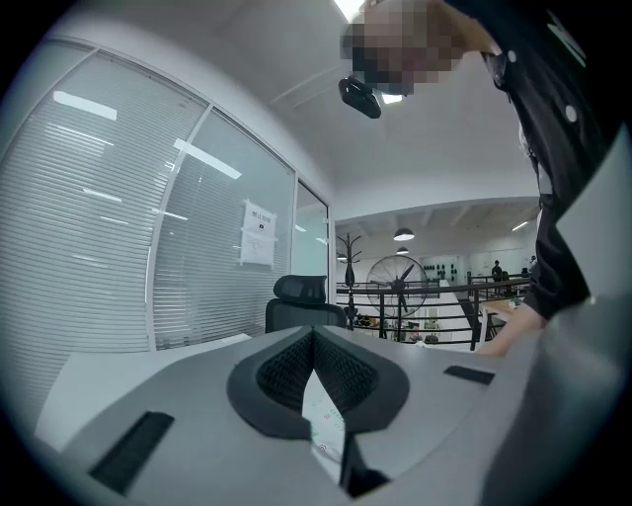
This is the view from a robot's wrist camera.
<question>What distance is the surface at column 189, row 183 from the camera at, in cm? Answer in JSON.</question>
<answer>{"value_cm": 67.1}</answer>
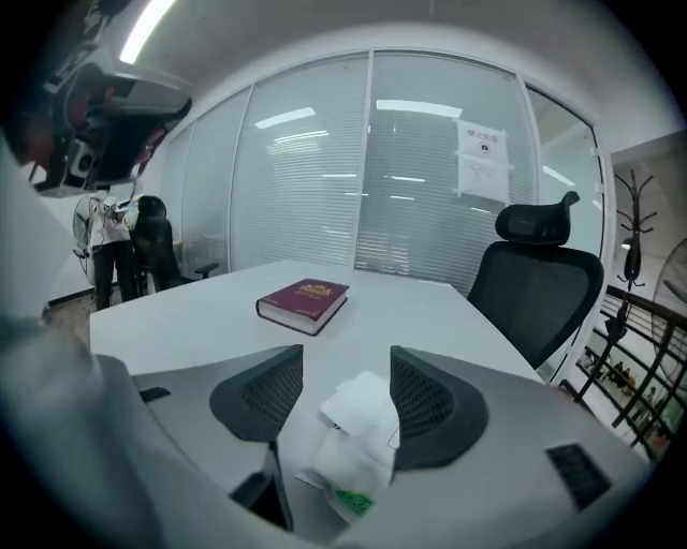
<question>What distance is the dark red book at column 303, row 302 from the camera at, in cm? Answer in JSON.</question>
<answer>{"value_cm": 35.3}</answer>
